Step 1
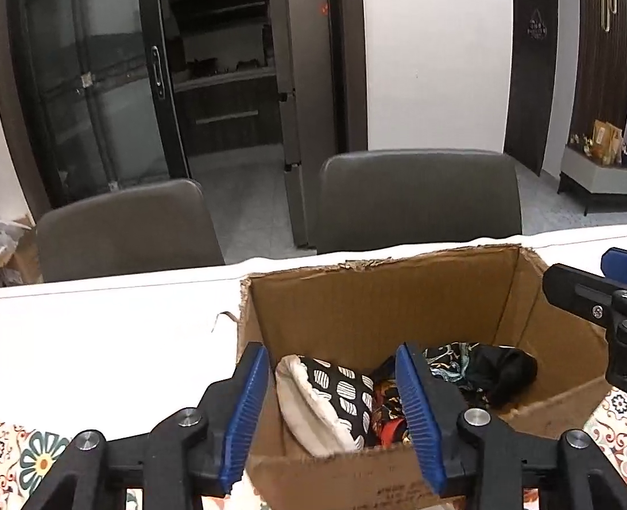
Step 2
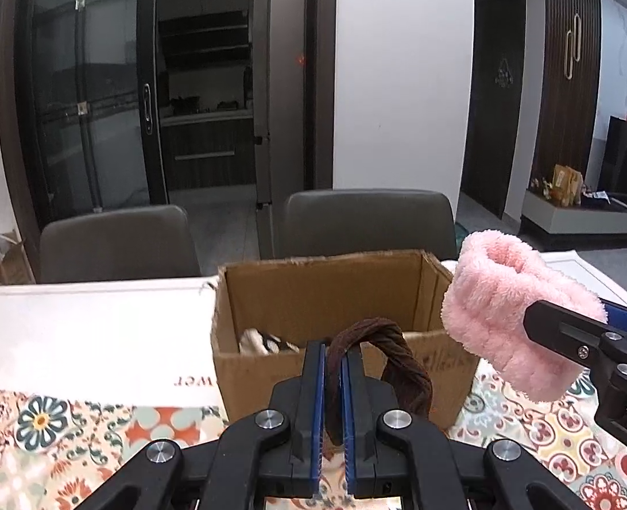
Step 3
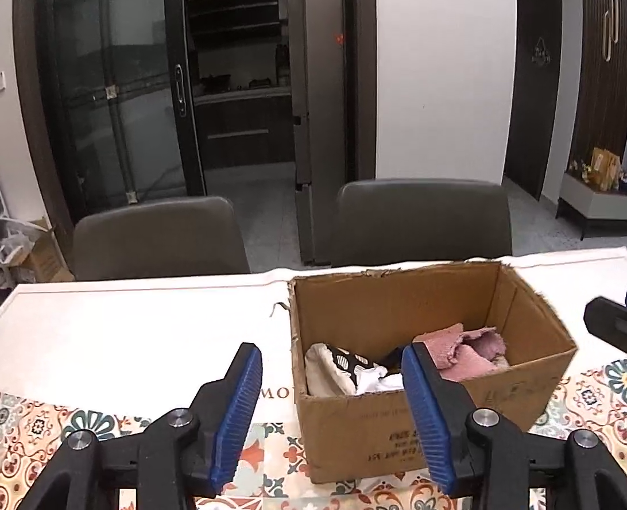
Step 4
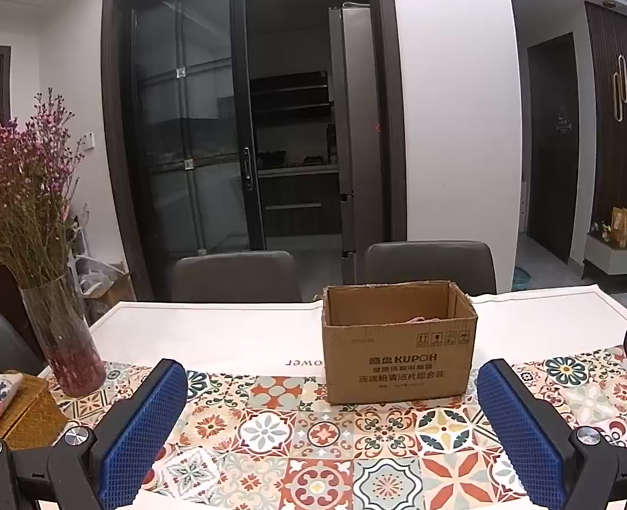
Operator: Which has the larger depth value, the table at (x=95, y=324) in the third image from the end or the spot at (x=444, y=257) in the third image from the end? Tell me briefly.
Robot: The farther one is the spot at (x=444, y=257) in the third image from the end.
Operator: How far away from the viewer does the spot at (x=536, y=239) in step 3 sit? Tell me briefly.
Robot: About 204.1 cm from the camera.
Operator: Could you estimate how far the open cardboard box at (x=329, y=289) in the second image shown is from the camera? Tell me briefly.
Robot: It's about 39.3 cm away.
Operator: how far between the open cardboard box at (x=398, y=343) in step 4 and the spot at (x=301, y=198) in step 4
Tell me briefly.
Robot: I'd say 324.1 cm.
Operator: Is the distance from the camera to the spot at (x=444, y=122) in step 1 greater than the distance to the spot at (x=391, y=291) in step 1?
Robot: Yes
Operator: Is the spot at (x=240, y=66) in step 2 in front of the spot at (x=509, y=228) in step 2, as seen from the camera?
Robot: No
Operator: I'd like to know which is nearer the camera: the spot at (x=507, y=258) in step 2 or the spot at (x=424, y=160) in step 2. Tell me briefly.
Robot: Going with the spot at (x=507, y=258) in step 2.
